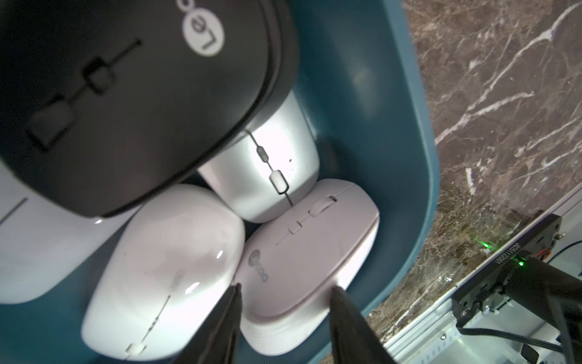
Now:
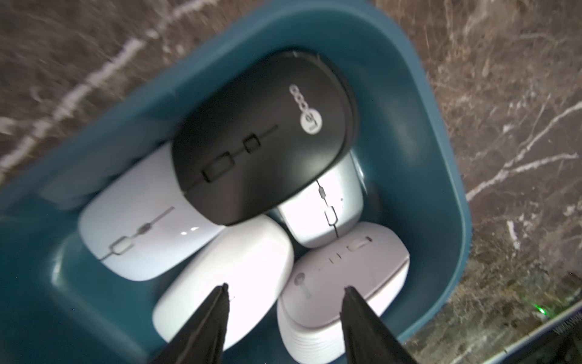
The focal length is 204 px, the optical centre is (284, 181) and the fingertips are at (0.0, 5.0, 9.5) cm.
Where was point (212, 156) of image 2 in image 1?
[35, 105]
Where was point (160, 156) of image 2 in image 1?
out of view
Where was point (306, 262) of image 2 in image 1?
[260, 237]
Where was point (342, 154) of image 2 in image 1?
[273, 90]
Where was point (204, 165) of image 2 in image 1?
[27, 123]
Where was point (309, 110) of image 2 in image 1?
[197, 11]
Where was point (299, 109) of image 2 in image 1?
[178, 8]
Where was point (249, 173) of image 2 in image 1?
[115, 128]
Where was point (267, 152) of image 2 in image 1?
[132, 89]
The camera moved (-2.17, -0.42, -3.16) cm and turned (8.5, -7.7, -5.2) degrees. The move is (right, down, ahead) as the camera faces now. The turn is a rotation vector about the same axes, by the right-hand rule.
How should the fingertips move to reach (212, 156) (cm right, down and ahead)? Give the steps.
Same point in image 1: (35, 105)
Lens distortion: small
Corrected for the turn = (35, 105) rotated by (-8.5, 7.7, 5.2) degrees = (108, 128)
Shift in x = 108 − 212 = -104 px
Pixels from centre = 108 − 284 = -176 px
Depth = (focal length × move right − pixels from centre × move ahead) ÷ shift = (204 × (-2.17) − (-176) × (-3.16)) ÷ (-104) = (-442.68 − 556.16) ÷ (-104) = -998.84 ÷ (-104) = 9.6 cm
Right of the camera = (x − centre x) × depth ÷ focal length = (212 − 284) × 9.6 ÷ 204 = -3.4 cm
Down from the camera = (y − centre y) × depth ÷ focal length = (156 − 181) × 9.6 ÷ 204 = -1.2 cm
From the fingertips = (right, down, depth) − fingertips = (-3.4, -1.2, 9.6) − (0.0, 5.0, 9.5) = (-3.4, -6.2, 0.1) cm
Between the fingers? no
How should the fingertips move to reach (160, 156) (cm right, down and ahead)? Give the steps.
Same point in image 1: out of view, so can't triangulate
Depth ≈ 11.3 cm
Right of the camera = (x − centre x) × depth ÷ focal length = (160 − 284) × 11.3 ÷ 204 = -6.9 cm
Down from the camera = (y − centre y) × depth ÷ focal length = (156 − 181) × 11.3 ÷ 204 = -1.4 cm
From the fingertips = (right, down, depth) − fingertips = (-6.9, -1.4, 11.3) − (0.0, 5.0, 9.5) = (-6.9, -6.4, 1.8) cm
Between the fingers? no
